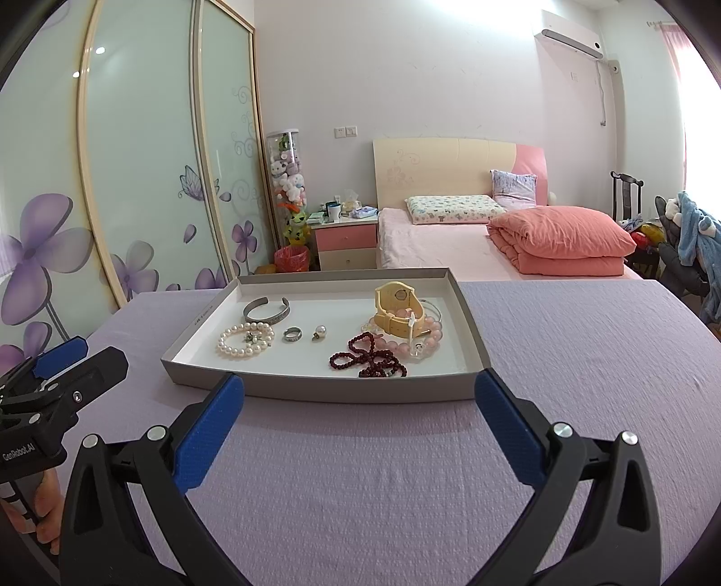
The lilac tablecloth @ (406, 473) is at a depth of 165 millimetres.
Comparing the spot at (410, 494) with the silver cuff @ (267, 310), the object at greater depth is the silver cuff @ (267, 310).
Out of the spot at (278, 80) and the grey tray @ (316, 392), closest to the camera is the grey tray @ (316, 392).
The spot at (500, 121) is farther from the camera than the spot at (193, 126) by 655 millimetres.
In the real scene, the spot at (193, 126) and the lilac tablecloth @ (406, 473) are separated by 1666 millimetres, point to point.
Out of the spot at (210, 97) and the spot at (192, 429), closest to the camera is the spot at (192, 429).
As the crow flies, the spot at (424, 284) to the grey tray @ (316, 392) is 228 millimetres.
